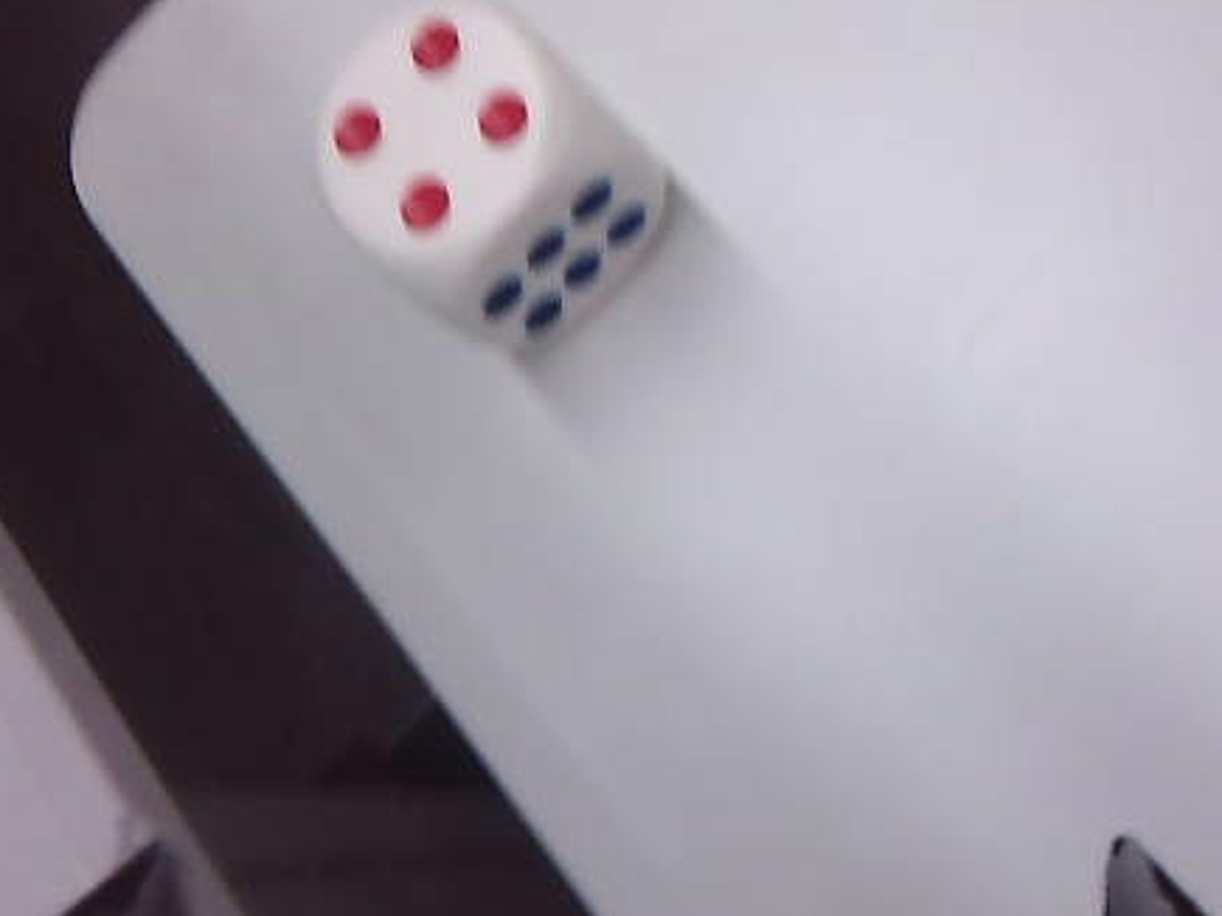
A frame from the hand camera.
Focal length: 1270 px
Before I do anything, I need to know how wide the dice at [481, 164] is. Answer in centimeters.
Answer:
7.7 cm
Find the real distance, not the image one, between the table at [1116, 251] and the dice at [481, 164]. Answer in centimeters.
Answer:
19.6 cm
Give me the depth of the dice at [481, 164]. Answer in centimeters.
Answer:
36.6 cm
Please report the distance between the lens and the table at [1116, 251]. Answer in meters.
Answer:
0.401 m
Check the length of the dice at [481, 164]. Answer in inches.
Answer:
4.4 in
